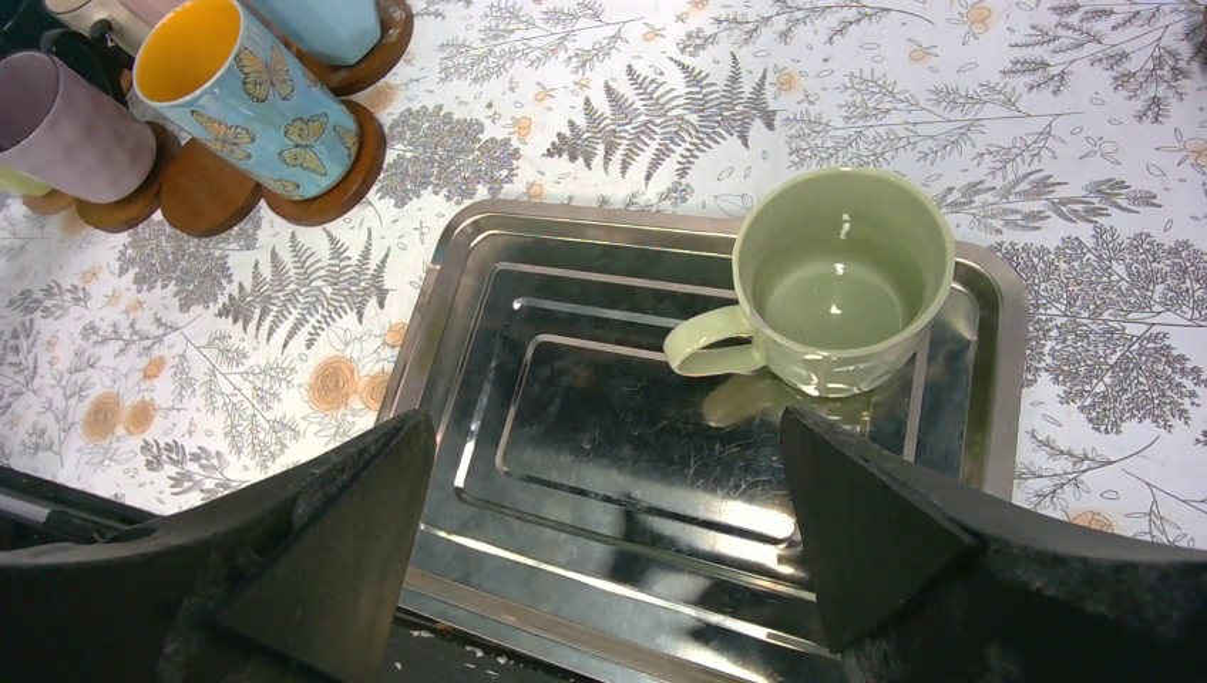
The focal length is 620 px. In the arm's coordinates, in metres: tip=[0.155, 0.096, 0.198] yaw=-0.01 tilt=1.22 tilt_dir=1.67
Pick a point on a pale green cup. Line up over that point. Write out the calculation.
Pale green cup: pixel (844, 249)
Where the gripper would land: (717, 496)
Error right in the image ~ 0.077 m
Error up in the image ~ 0.122 m
Image right, in the arm's axes = (cos(yaw), sin(yaw)) = (cos(-0.01), sin(-0.01)) = (1.000, -0.010)
Image up, in the arm's axes = (-sin(yaw), cos(yaw)) = (0.010, 1.000)
Move = error right * image right + error up * image up = 0.077 * (1.000, -0.010) + 0.122 * (0.010, 1.000) = (0.078, 0.121) m
New position = tip + move = (0.155, 0.096) + (0.078, 0.121) = (0.233, 0.217) m
Length of the move = sqrt(0.078**2 + 0.121**2) = 0.144 m
Lined up before the move (within 0.02 m)? 0.144 >= 0.02, so no
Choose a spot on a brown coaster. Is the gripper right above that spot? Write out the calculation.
Brown coaster: pixel (312, 212)
Where the gripper would land: (717, 496)
Error right in the image ~ -0.291 m
Error up in the image ~ 0.216 m
Image right, in the arm's axes = (cos(yaw), sin(yaw)) = (cos(-0.01), sin(-0.01)) = (1.000, -0.010)
Image up, in the arm's axes = (-sin(yaw), cos(yaw)) = (0.010, 1.000)
Move = error right * image right + error up * image up = -0.291 * (1.000, -0.010) + 0.216 * (0.010, 1.000) = (-0.289, 0.219) m
New position = tip + move = (0.155, 0.096) + (-0.289, 0.219) = (-0.134, 0.315) m
Length of the move = sqrt((-0.289)**2 + 0.219**2) = 0.363 m
Lined up (within 0.02 m)? 0.363 >= 0.02, so no
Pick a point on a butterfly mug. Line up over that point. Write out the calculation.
Butterfly mug: pixel (224, 81)
Where the gripper would land: (717, 496)
Error right in the image ~ -0.259 m
Error up in the image ~ 0.234 m
Image right, in the arm's axes = (cos(yaw), sin(yaw)) = (cos(-0.01), sin(-0.01)) = (1.000, -0.010)
Image up, in the arm's axes = (-sin(yaw), cos(yaw)) = (0.010, 1.000)
Move = error right * image right + error up * image up = -0.259 * (1.000, -0.010) + 0.234 * (0.010, 1.000) = (-0.257, 0.237) m
New position = tip + move = (0.155, 0.096) + (-0.257, 0.237) = (-0.102, 0.333) m
Length of the move = sqrt((-0.257)**2 + 0.237**2) = 0.350 m
Lined up before the move (within 0.02 m)? 0.350 >= 0.02, so no
